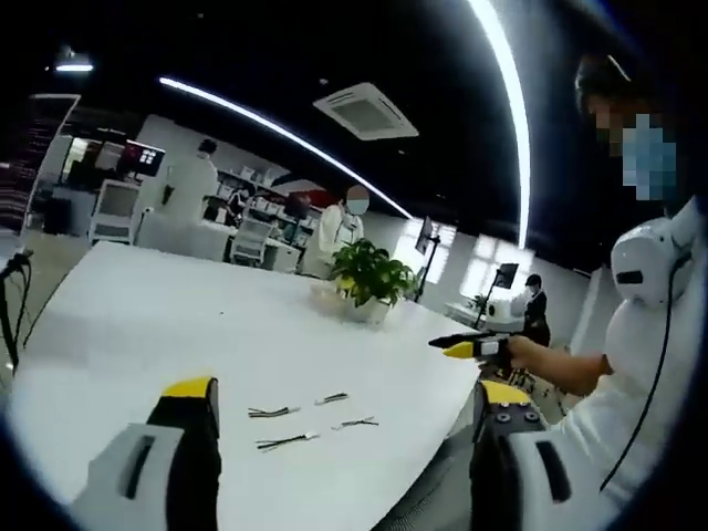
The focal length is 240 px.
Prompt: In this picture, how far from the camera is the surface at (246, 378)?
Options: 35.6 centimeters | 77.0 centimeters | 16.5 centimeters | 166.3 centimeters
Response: 35.6 centimeters

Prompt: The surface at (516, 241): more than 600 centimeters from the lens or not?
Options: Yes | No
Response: No

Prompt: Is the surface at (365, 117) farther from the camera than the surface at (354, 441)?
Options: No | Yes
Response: Yes

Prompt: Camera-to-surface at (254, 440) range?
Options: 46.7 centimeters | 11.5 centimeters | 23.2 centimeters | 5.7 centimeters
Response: 23.2 centimeters

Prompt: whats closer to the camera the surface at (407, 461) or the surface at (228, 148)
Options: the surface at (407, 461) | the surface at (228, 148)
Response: the surface at (407, 461)

